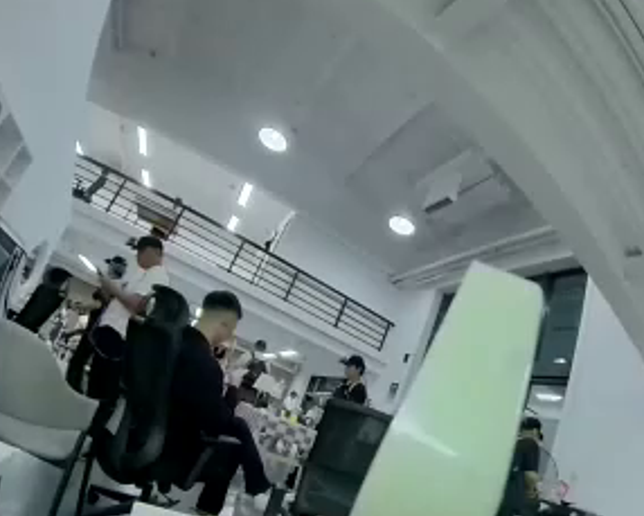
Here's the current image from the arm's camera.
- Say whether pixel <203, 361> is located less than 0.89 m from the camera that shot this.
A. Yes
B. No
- B
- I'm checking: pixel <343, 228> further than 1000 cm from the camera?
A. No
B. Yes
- A
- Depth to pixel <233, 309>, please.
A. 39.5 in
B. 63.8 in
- B
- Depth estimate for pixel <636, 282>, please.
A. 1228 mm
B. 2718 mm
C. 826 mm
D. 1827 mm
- D
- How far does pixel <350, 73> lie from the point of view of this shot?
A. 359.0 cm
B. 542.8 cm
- B
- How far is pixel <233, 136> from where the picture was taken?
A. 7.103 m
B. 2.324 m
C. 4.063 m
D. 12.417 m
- A
